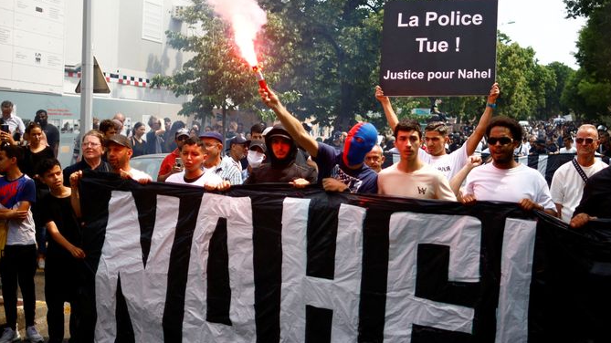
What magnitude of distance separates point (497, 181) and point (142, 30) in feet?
53.2

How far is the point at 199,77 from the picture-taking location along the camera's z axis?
22620mm

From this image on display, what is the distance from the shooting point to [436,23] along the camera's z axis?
7831 millimetres

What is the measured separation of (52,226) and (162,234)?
1.07 metres

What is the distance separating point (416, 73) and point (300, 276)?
11.3ft

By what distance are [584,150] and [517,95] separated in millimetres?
74330

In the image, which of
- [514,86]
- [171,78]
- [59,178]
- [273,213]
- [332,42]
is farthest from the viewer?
[514,86]

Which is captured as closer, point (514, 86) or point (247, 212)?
point (247, 212)

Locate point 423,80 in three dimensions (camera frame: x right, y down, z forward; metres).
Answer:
(1.20, -0.93, 7.82)

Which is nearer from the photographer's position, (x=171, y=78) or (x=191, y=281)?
(x=191, y=281)

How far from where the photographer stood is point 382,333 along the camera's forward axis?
4818mm

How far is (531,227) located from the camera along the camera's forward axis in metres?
4.53

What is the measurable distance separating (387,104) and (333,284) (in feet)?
8.85

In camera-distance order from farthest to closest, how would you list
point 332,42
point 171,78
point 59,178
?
1. point 332,42
2. point 171,78
3. point 59,178

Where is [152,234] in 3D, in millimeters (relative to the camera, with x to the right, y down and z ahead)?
(-1123, 468, 5645)

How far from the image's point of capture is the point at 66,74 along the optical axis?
18383 millimetres

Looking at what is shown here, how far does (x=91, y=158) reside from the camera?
21.0ft

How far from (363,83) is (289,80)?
13.9ft

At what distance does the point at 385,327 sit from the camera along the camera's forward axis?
4.82m

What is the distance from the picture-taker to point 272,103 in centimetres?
494

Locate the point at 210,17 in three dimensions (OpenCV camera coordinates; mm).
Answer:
(-2482, -4022, 20062)

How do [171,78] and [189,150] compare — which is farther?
[171,78]

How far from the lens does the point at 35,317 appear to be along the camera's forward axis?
7218 millimetres
